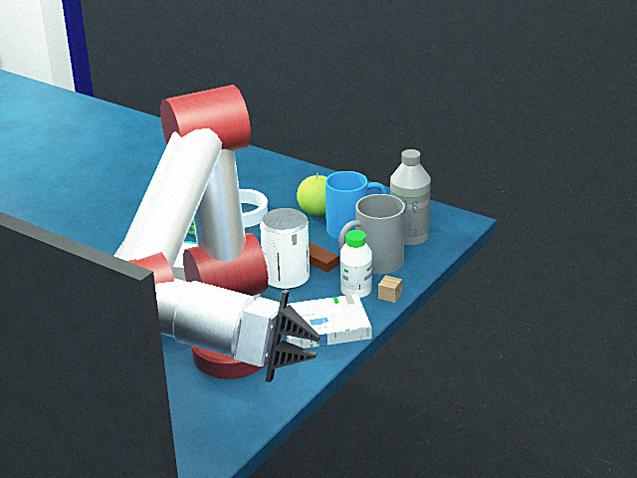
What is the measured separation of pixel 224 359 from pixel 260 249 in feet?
0.551

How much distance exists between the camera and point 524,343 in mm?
3174

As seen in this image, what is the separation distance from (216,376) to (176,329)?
32.3cm

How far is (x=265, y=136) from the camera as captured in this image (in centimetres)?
425.0

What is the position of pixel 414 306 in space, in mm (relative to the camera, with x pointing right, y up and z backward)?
(149, -104, -1816)

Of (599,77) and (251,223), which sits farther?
(599,77)

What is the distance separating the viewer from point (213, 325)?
1326 millimetres

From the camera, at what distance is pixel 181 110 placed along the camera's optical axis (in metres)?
1.486

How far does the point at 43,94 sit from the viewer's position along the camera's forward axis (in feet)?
8.138

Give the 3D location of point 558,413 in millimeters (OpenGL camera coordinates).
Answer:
(602, -438, -2926)

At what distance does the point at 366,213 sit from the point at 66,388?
2.204ft

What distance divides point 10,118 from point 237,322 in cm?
124.0

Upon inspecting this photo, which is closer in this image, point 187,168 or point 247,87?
point 187,168

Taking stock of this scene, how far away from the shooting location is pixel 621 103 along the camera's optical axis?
4.416 m

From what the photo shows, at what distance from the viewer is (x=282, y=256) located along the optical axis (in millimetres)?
1802

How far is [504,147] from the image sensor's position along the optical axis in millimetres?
4134
